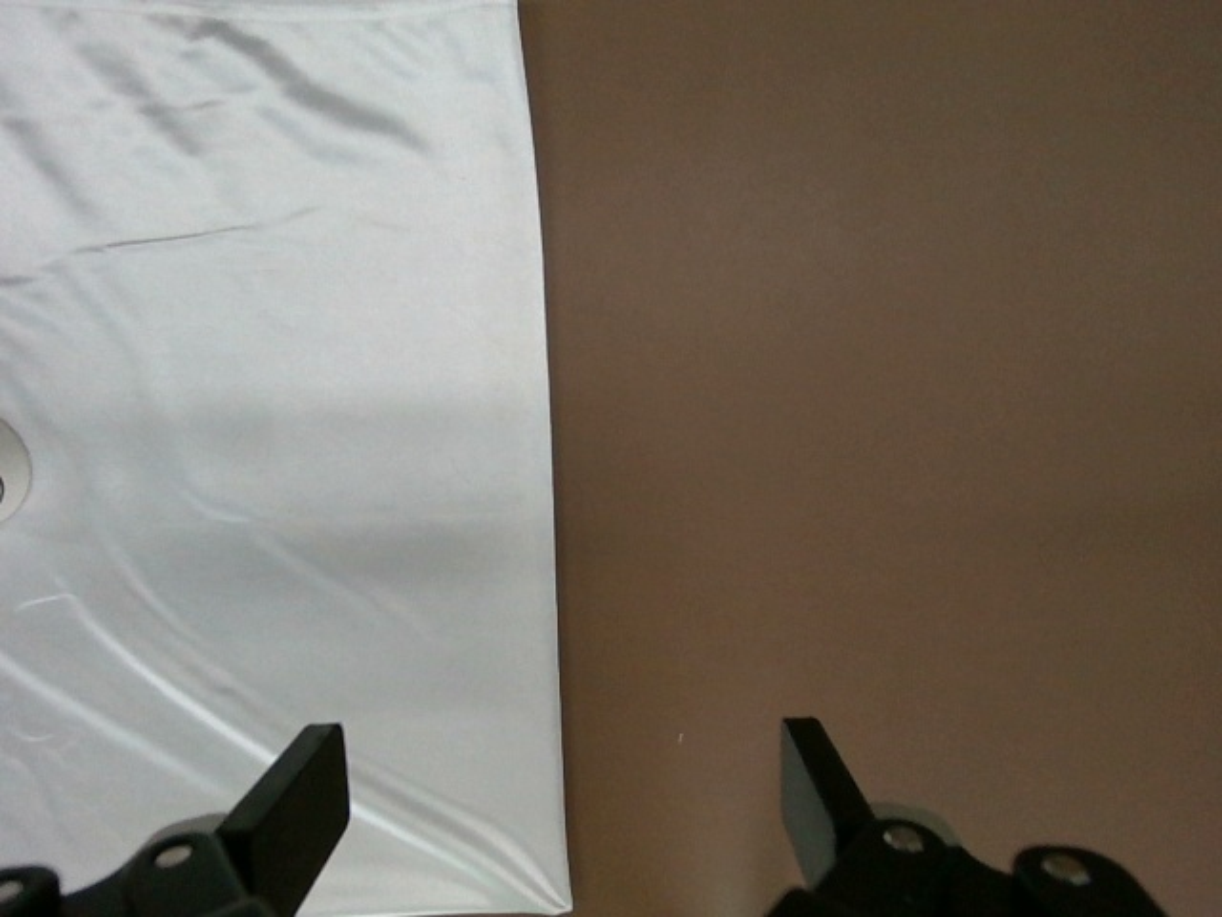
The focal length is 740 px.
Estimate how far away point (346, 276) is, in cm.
49.6
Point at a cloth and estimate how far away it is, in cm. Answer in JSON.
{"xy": [273, 371], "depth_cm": 50.6}
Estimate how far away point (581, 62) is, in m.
0.478
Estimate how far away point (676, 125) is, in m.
0.487
